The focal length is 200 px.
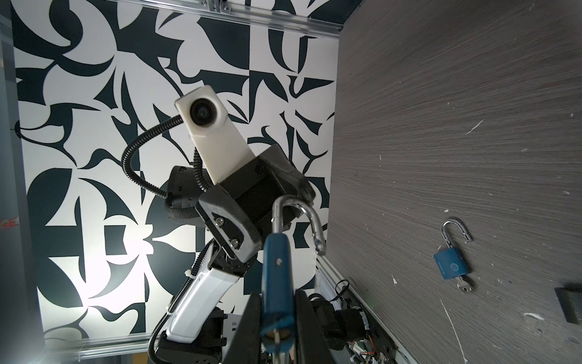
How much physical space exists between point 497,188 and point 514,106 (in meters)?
0.092

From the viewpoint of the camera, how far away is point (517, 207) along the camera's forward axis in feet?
0.770

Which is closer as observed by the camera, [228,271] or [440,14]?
[228,271]

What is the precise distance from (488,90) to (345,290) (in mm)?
490

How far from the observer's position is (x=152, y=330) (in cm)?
71.5

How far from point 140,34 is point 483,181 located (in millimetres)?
876

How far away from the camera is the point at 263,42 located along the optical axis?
68.5cm

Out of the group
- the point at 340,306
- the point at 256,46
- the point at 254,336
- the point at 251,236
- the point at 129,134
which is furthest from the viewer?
the point at 256,46

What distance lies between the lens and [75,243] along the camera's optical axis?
0.637 m

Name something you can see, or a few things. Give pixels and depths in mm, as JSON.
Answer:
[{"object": "key", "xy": [276, 340], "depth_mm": 65}]

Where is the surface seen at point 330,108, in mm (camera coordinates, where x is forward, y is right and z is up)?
(756, 195, 265)

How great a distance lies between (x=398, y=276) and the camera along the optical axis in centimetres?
40.6

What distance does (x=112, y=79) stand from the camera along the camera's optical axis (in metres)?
0.612

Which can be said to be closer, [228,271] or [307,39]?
[228,271]

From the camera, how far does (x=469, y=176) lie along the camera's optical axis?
284mm

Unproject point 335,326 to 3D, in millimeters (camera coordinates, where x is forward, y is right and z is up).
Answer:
(462, 132, -301)

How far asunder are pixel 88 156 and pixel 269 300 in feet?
2.624

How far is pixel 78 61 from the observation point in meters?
0.591
